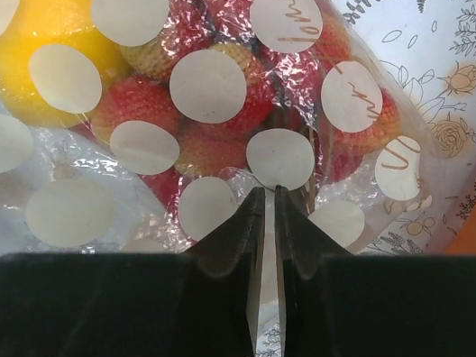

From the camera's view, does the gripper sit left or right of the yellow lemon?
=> right
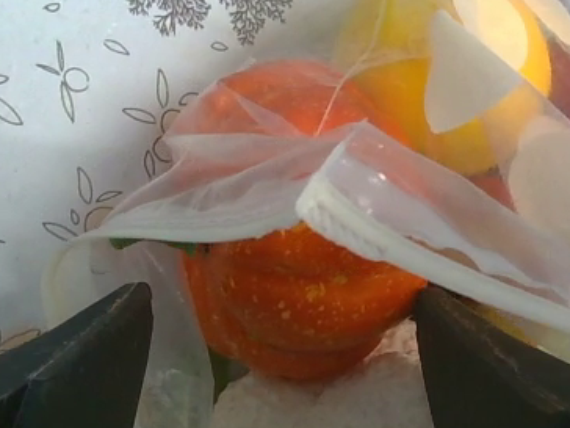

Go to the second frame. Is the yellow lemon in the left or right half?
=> right
